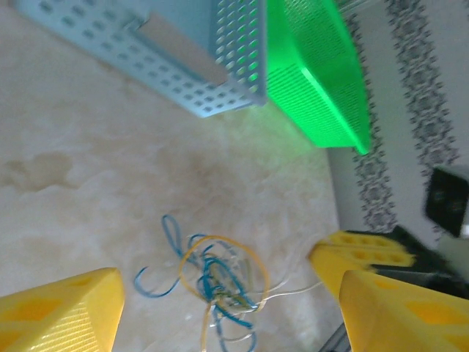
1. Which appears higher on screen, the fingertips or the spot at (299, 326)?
In the picture, the fingertips appear higher than the spot at (299, 326).
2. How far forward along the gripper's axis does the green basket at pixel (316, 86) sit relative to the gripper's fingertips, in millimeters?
337 mm in the pointing direction.
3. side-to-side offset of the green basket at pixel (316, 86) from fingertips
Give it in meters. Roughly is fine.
It's 0.12 m right.
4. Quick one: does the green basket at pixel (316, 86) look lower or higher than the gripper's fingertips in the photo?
In the photo, the green basket at pixel (316, 86) appears higher than the gripper's fingertips.
